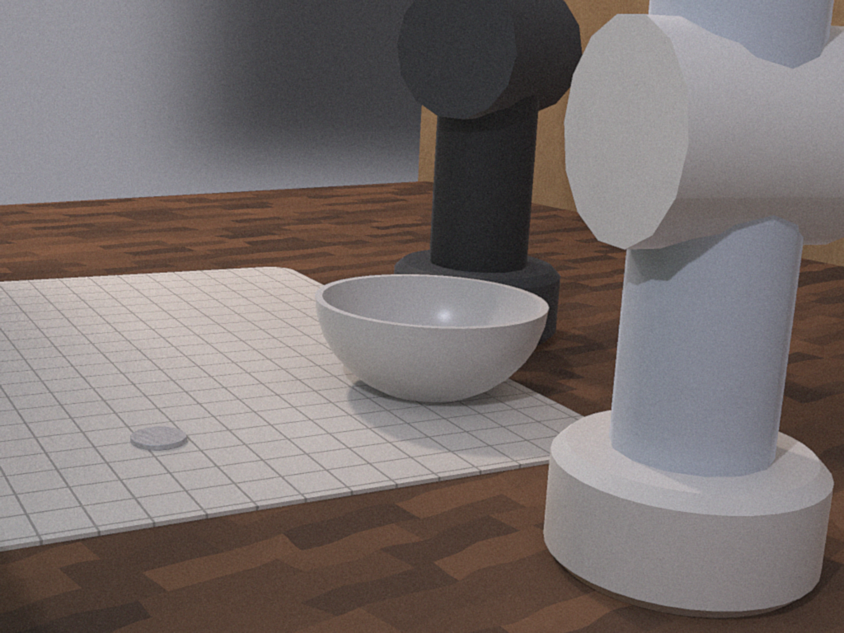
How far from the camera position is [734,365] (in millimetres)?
317

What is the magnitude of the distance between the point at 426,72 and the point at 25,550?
298 millimetres

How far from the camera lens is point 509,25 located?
20.54 inches

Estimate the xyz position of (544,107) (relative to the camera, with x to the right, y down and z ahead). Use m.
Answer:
(0.060, -0.103, 0.589)

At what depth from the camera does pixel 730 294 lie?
0.31m

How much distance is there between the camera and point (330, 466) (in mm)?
408

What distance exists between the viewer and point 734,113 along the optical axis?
0.29 metres

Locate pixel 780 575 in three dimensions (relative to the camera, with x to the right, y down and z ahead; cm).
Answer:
(9.5, 6.9, 31.8)

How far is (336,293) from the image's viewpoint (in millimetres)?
514

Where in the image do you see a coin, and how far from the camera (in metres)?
(158,438), 0.421 metres

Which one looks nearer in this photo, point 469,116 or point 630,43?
point 630,43

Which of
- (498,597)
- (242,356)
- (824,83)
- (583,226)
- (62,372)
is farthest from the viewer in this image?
(583,226)

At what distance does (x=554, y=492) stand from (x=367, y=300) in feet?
0.68

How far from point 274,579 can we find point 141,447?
107 millimetres

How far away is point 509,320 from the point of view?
1.713 ft

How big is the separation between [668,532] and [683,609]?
0.073 ft

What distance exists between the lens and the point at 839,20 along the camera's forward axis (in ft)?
2.69

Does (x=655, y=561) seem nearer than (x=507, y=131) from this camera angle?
Yes
